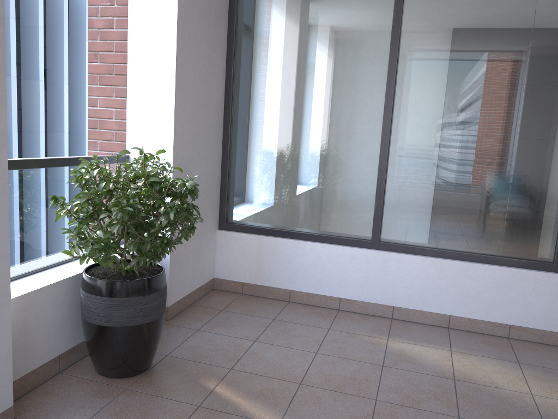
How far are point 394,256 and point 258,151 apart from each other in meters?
1.31

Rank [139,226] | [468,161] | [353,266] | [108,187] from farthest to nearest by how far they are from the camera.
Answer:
[353,266], [468,161], [139,226], [108,187]

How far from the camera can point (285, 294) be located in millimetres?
3833

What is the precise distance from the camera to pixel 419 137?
3.45 m

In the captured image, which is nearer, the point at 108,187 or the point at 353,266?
the point at 108,187

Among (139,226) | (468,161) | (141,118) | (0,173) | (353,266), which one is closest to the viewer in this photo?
(0,173)

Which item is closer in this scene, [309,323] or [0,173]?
[0,173]

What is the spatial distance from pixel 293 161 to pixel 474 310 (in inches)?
66.9

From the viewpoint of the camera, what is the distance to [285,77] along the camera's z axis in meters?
3.67

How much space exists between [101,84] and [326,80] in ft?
5.19

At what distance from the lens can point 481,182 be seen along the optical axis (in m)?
3.36

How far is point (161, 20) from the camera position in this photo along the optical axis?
3.03m

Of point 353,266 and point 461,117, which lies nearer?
point 461,117

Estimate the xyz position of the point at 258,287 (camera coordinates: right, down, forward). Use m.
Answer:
(-0.16, 0.63, 3.89)

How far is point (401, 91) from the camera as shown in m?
3.44

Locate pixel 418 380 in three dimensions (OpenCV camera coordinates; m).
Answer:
(0.78, 0.95, 2.70)

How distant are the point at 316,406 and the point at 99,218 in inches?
55.9

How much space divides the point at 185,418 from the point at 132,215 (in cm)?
97

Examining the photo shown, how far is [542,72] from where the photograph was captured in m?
3.17

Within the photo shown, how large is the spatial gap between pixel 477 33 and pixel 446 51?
0.23 m

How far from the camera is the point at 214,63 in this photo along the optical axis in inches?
140

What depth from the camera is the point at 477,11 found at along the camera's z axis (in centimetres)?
324

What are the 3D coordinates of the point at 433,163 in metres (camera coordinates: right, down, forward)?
(1.10, -0.33, 3.44)
